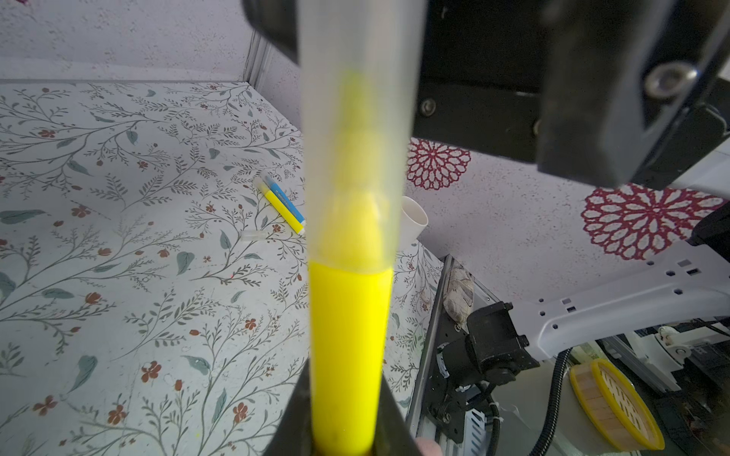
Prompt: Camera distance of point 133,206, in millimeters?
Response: 334 mm

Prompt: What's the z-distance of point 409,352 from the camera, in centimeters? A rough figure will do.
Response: 43 cm

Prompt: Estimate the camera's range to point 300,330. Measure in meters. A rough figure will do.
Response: 0.35 m

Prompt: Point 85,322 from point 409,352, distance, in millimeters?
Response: 413 mm

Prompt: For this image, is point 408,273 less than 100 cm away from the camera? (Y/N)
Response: Y

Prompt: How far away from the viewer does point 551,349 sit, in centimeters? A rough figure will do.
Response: 32 cm

